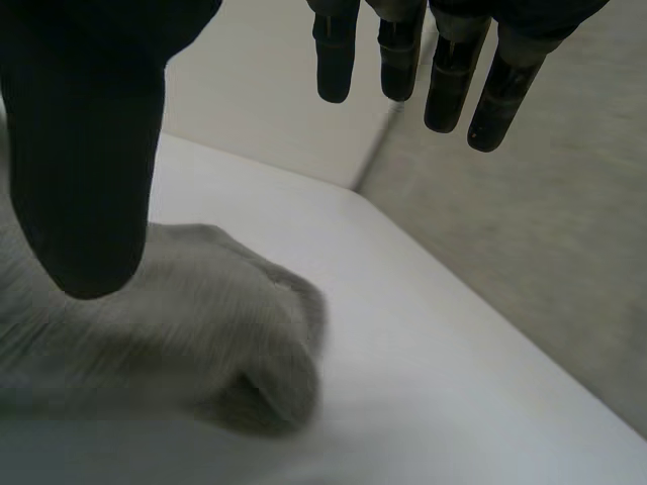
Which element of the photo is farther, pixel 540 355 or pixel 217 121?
pixel 217 121

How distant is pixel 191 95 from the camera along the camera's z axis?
0.691 m

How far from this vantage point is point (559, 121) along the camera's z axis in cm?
58.8

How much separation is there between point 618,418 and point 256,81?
28.94 inches

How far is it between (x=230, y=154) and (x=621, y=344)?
2.207 feet

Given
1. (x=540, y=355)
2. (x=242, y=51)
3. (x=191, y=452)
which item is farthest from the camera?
(x=242, y=51)

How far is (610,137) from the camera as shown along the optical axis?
0.530 meters

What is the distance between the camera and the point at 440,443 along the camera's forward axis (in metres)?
0.288

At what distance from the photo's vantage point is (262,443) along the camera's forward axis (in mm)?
220

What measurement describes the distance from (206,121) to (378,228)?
370mm

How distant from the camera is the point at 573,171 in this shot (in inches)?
22.07

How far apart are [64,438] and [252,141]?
0.666 m

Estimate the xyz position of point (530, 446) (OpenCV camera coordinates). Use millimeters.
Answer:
(179, 177, 336)

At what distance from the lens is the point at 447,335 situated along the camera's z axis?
45.8 cm

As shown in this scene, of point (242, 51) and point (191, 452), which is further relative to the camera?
point (242, 51)

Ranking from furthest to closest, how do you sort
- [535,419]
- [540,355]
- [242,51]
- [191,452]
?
1. [242,51]
2. [540,355]
3. [535,419]
4. [191,452]

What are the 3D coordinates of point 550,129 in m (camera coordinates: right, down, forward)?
(0.348, -0.165, 0.597)

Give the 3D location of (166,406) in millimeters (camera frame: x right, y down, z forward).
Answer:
(-82, 89, 211)

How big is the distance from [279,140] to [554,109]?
19.05 inches

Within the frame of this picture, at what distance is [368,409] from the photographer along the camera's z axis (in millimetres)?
286

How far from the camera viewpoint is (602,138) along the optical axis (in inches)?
21.19

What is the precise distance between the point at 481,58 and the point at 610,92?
9.58 inches

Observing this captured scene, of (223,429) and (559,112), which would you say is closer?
(223,429)
